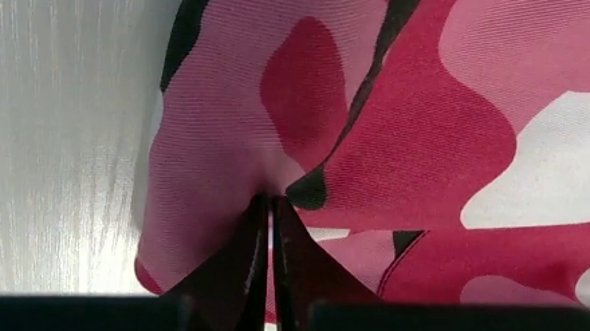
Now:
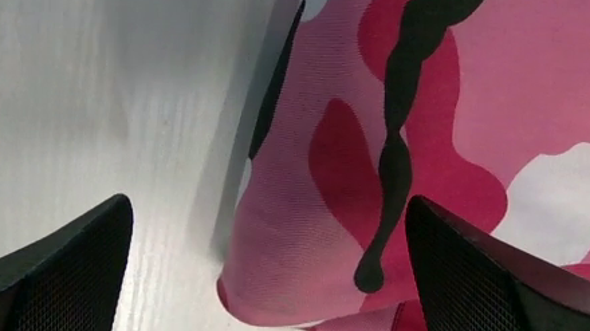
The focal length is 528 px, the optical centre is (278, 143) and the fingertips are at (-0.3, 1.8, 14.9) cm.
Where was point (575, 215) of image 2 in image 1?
out of view
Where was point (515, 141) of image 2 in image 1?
[535, 67]
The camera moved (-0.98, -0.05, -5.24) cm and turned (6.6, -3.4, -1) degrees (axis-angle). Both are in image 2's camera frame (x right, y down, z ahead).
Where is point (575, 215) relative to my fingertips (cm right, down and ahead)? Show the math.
Match in image 1: out of view, so can't triangulate
Depth ≈ 20.1 cm
Right of the camera = (x − centre x) × depth ÷ focal length = (575 − 278) × 20.1 ÷ 528 = 11.3 cm
Down from the camera = (y − centre y) × depth ÷ focal length = (215 − 143) × 20.1 ÷ 528 = 2.7 cm
From the fingertips = (right, down, depth) − fingertips = (11.3, 2.7, 20.1) − (-0.3, 1.8, 14.9) = (11.6, 0.9, 5.2) cm
Is that point where the fingertips would close? no
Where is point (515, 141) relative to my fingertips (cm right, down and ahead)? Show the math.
Match in image 1: (535, 67)
Lens distortion: small
With the camera's turn undone = (535, 67) rotated by (-6.6, 3.4, 1) degrees = (573, 132)
Parallax in x = 573 − 515 = 58 px
Pixels from centre = 573 − 278 = 295 px
Depth = (focal length × move right − pixels from centre × move ahead) ÷ parallax = (528 × (-0.98) − 295 × (-5.24)) ÷ 58 = (-517.44 − (-1545.8)) ÷ 58 = 1028.36 ÷ 58 = 17.7 cm
Right of the camera = (x − centre x) × depth ÷ focal length = (515 − 278) × 17.7 ÷ 528 = 7.9 cm
Down from the camera = (y − centre y) × depth ÷ focal length = (141 − 143) × 17.7 ÷ 528 = -0.1 cm
From the fingertips = (right, down, depth) − fingertips = (7.9, -0.1, 17.7) − (-0.3, 1.8, 14.9) = (8.2, -1.9, 2.8) cm
Is that point where the fingertips would close? no
